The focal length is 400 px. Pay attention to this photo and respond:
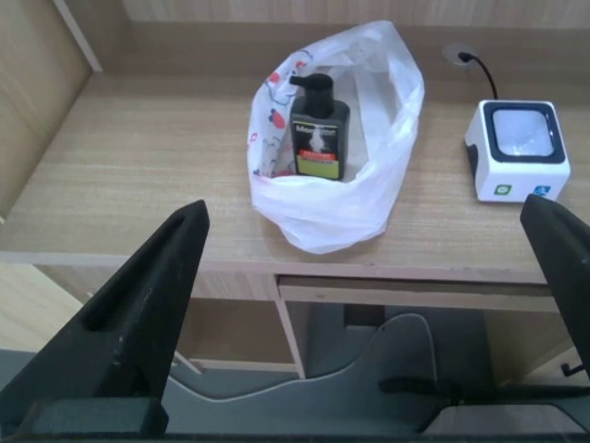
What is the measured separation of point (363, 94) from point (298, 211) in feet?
0.87

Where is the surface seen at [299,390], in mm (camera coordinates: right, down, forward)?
(10, 426, 1032)

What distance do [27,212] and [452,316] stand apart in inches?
39.35

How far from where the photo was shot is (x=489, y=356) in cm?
103.8

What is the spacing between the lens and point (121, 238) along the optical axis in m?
0.48

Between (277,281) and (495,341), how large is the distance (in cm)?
76.0

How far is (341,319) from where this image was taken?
3.705 ft

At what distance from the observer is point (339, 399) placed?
1.01 meters

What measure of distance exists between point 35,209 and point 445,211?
48.7 centimetres

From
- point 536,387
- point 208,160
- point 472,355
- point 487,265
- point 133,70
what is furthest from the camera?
point 472,355

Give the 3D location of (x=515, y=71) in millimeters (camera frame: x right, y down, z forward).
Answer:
(337, -228, 614)

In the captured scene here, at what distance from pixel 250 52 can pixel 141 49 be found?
0.18 meters

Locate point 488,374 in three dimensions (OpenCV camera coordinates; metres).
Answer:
(0.490, 0.390, 1.010)

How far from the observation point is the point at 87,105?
0.62 metres

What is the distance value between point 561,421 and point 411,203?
2.891 feet

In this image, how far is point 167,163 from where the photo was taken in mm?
543

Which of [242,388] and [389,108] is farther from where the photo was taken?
[242,388]

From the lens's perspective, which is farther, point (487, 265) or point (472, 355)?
point (472, 355)

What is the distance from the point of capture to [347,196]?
15.31 inches

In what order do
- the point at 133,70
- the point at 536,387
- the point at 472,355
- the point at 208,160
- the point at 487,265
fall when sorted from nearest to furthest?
the point at 487,265 < the point at 208,160 < the point at 133,70 < the point at 536,387 < the point at 472,355

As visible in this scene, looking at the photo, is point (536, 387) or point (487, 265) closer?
point (487, 265)

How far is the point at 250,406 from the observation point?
1.02 m

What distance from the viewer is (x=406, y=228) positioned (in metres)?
0.46
